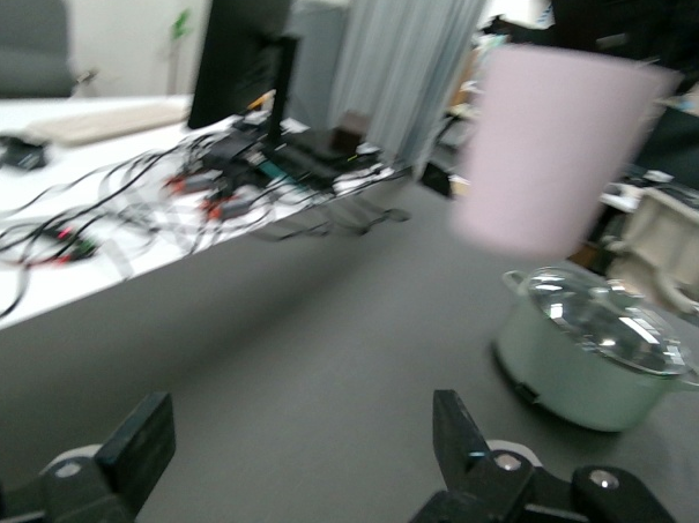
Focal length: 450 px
To point the jaws dead-on at the cup at x=549, y=142, how much should they move horizontally and vertically in the gripper's frame in inches? Reply in plain English.
To line the gripper up with the cup at x=549, y=142, it should move 4.4 inches right and 4.3 inches up.
What's the forward offset of the cup at x=549, y=142 from the fingertips along the tool axis in inches? Reply in plain English.
The gripper's remaining advance to be level with the cup at x=549, y=142 is 2.2 inches.
